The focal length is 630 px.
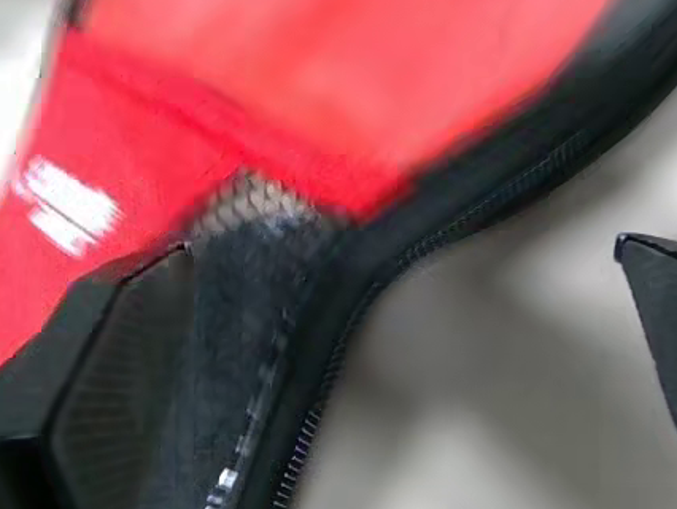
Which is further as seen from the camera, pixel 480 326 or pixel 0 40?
pixel 0 40

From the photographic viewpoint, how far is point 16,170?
157 millimetres

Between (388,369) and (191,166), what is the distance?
5.9 centimetres

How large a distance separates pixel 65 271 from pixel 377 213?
0.250 feet

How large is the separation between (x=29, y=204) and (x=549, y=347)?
0.405 feet

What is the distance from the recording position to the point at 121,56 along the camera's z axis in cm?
15.2

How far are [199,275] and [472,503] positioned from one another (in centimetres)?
6.5

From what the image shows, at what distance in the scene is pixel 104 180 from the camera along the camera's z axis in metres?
0.143

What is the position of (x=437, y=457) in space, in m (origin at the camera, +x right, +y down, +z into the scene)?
(0.019, 0.038, 0.121)

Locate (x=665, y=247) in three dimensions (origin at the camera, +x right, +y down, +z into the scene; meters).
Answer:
(0.048, -0.001, 0.093)

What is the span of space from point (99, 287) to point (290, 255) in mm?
43

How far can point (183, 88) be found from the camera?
140 mm

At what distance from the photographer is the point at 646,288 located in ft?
0.317

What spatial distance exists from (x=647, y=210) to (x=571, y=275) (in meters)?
0.018

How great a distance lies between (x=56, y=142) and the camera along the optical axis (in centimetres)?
15.3

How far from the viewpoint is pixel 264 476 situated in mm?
113

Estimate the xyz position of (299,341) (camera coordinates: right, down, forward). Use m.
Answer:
(-0.007, 0.015, 0.112)

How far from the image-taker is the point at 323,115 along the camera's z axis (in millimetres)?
123

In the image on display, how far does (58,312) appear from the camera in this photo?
74 millimetres

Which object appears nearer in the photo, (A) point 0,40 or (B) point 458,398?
(B) point 458,398

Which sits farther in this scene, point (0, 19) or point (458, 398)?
point (0, 19)
